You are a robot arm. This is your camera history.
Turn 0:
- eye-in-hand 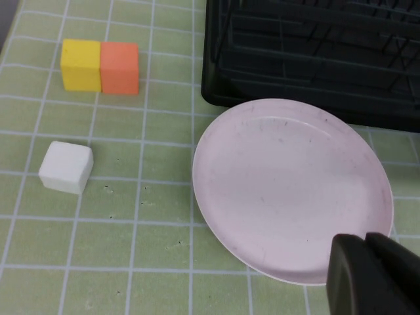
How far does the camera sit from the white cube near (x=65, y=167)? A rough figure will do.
I'd say 333 mm.
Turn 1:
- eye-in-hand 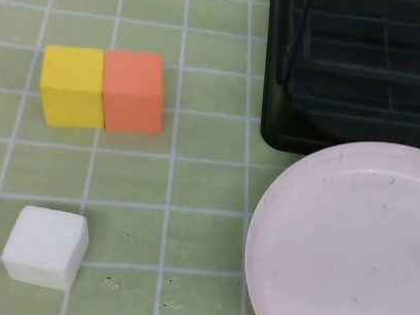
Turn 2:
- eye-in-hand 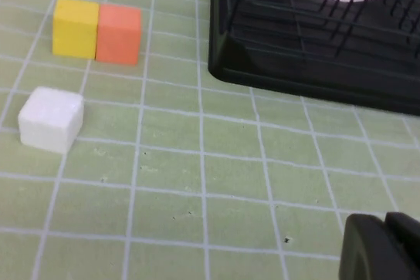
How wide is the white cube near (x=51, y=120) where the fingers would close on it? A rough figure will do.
Close to 44 mm.
